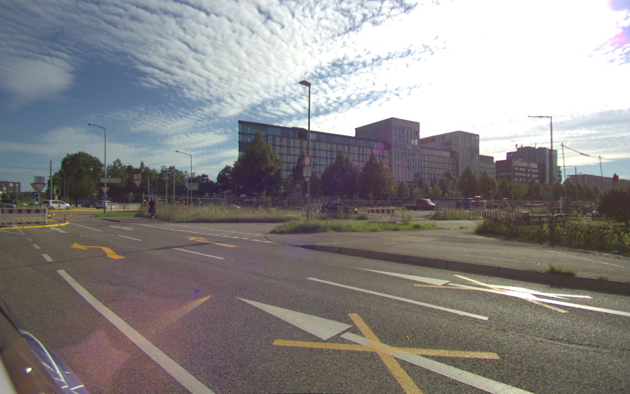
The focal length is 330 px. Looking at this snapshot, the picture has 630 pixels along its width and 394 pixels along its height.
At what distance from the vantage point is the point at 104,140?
3695 centimetres

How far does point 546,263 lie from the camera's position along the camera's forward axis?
6.84 meters

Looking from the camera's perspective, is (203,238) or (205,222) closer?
(203,238)

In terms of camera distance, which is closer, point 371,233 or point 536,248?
point 536,248

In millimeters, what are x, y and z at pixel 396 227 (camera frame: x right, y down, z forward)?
(4510, 1570, 16992)

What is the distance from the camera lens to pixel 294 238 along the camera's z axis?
13066 mm

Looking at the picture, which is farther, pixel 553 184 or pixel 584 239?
pixel 553 184

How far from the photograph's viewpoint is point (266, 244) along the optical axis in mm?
11361

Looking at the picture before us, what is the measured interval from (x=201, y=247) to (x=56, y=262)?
3.75 m

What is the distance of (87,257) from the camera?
8685 mm

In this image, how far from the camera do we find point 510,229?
13.4 metres

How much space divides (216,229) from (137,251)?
32.9 ft

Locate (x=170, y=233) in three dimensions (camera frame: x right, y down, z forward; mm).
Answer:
(-6838, 1809, 15988)

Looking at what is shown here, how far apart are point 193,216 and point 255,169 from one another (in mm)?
34644

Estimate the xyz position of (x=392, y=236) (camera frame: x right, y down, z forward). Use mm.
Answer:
(3365, 1606, 13345)

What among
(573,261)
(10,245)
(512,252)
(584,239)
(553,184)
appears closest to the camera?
(573,261)

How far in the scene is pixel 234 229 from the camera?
20.2 metres

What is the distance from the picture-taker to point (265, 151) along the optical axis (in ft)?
209

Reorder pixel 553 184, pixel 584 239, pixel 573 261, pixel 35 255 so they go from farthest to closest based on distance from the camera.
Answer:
pixel 553 184 → pixel 584 239 → pixel 35 255 → pixel 573 261

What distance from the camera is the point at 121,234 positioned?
1534 centimetres

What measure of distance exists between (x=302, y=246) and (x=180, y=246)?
13.2ft

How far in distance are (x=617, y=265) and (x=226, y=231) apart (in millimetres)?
15724

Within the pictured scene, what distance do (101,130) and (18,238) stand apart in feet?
90.6
